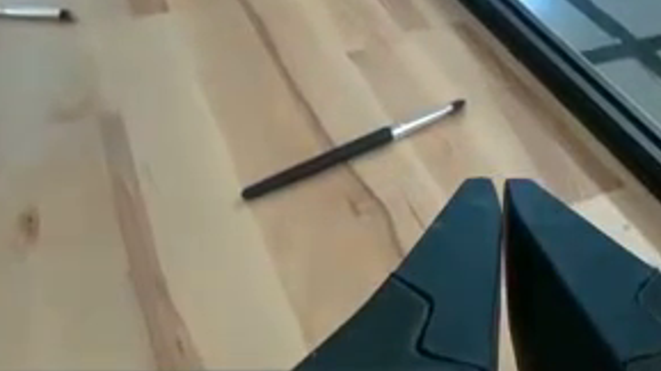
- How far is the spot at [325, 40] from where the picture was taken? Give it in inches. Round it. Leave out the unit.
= 18
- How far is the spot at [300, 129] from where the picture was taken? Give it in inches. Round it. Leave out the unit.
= 16
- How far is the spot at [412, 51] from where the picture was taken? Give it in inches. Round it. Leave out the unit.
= 18
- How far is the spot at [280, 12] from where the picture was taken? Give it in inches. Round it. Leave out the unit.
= 19
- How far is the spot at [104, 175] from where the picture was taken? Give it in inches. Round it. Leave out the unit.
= 15
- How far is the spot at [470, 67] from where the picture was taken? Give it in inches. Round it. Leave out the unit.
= 17
